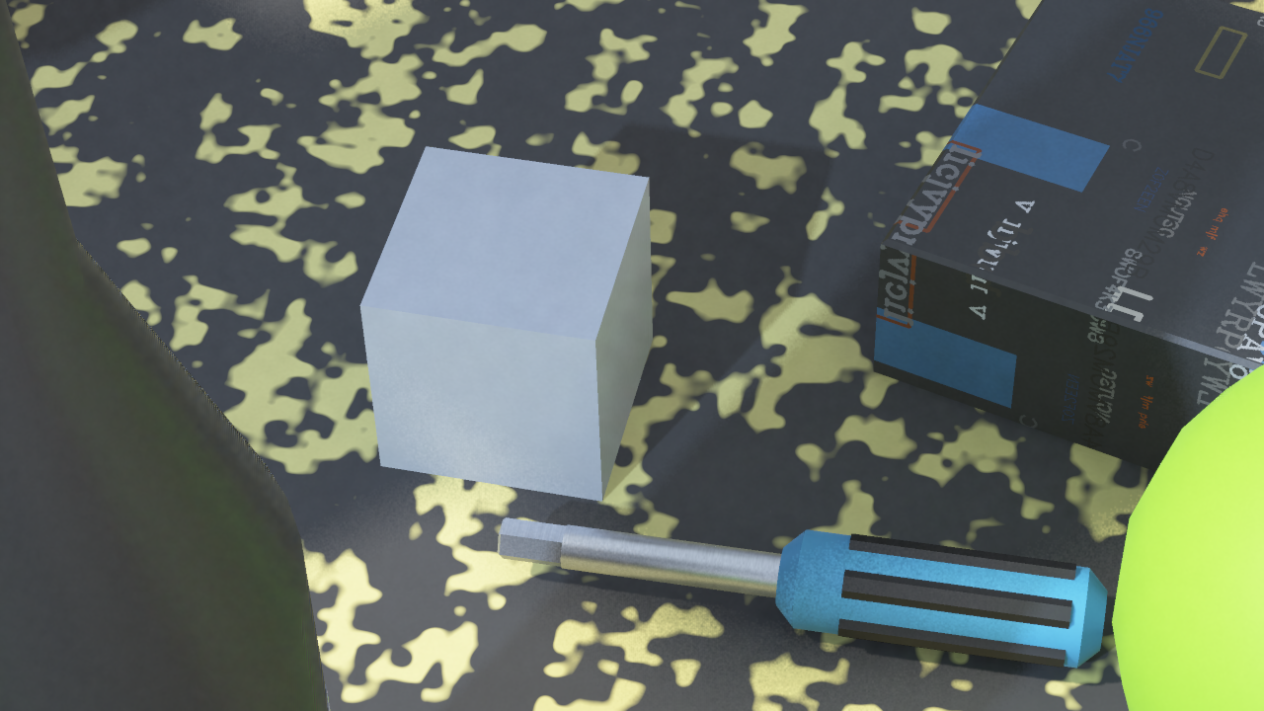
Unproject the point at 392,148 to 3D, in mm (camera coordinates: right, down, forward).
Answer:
(-43, -37, 509)

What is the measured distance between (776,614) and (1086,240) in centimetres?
7.7

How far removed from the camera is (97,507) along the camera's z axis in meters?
0.234

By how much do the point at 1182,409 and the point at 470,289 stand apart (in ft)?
0.366

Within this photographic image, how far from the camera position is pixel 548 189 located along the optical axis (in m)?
0.447

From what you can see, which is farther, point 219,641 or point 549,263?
point 549,263

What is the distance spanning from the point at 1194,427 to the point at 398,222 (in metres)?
0.131

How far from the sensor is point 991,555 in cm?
42.1

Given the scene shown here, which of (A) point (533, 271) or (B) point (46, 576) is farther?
(A) point (533, 271)

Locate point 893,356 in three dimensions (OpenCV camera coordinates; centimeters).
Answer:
(4.3, 0.0, 46.3)

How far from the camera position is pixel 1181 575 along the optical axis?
366 mm

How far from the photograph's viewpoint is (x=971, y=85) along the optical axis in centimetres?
51.8

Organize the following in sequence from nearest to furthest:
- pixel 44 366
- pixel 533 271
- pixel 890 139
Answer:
pixel 44 366, pixel 533 271, pixel 890 139

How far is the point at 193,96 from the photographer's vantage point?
521 millimetres

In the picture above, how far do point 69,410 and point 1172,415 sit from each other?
248 mm

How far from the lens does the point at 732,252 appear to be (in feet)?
1.605

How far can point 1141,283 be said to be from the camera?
1.437 ft
